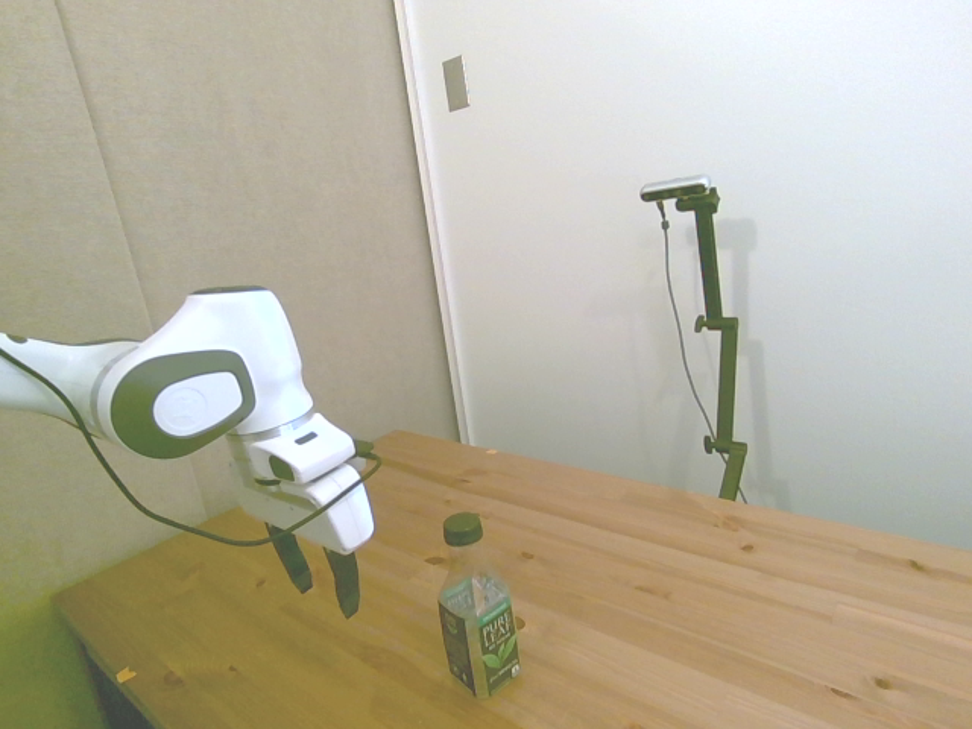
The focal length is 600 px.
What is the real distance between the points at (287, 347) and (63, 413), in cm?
20.0
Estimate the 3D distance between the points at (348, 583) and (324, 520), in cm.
9.5
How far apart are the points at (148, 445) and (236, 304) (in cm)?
13.7
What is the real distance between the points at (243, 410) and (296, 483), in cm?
8.6
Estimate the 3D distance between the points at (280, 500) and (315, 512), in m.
0.061
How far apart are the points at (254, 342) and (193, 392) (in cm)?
7.3
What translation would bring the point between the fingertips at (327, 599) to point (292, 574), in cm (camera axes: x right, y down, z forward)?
-4.2, -2.3, 1.1
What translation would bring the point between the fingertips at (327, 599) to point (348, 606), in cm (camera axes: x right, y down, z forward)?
3.2, -0.7, -3.8
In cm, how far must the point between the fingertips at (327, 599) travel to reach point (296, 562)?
5.4
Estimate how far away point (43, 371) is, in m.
0.511
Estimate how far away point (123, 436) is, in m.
0.472
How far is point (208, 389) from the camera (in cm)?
49.2
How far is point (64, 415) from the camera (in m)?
0.530
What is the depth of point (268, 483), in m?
0.584
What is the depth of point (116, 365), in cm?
49.5
